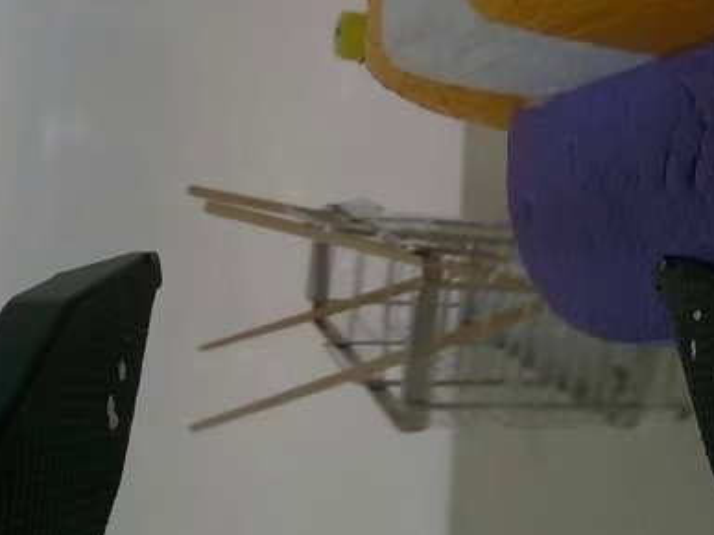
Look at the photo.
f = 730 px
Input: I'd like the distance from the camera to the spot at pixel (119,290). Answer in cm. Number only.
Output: 8.6
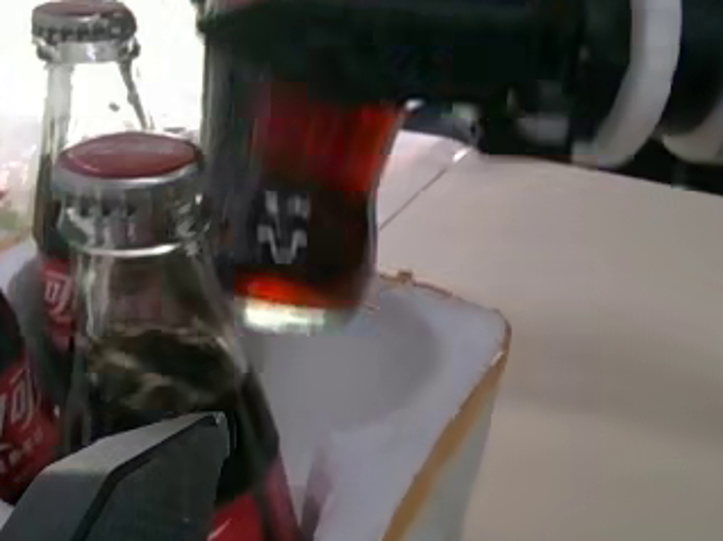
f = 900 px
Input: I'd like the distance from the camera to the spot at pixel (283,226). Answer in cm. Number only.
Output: 23.7
